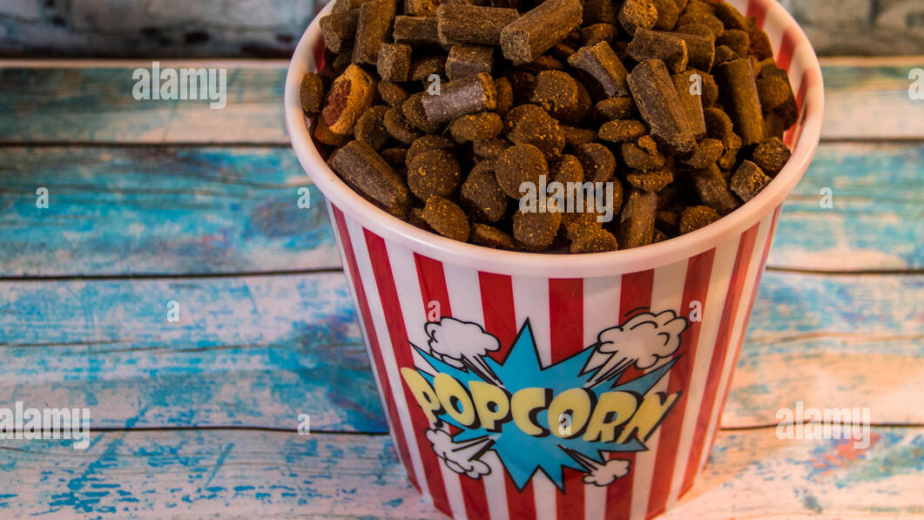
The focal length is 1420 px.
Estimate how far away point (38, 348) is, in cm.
59.7
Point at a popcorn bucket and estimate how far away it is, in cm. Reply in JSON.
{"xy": [562, 332], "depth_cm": 45.9}
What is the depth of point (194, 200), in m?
0.670
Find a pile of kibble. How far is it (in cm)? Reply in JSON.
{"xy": [549, 94], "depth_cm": 46.3}
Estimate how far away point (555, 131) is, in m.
0.456
